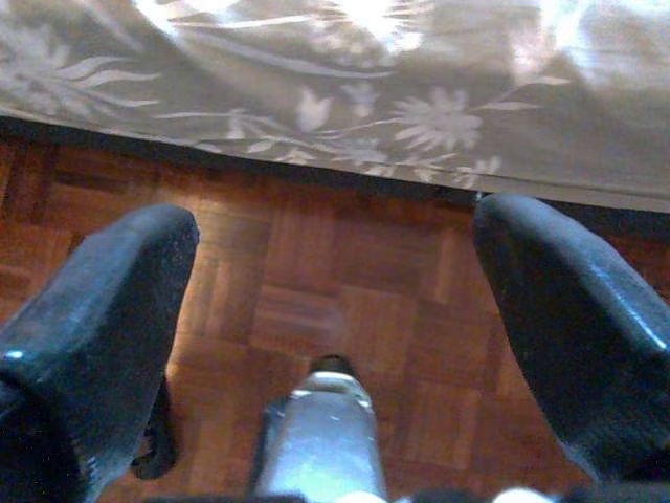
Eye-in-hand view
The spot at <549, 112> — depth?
Roughly 35.7 cm.
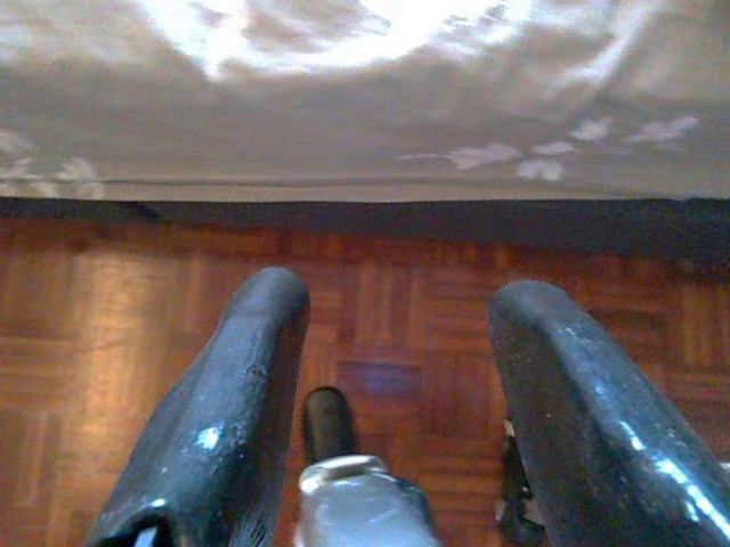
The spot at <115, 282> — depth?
Roughly 67.4 cm.
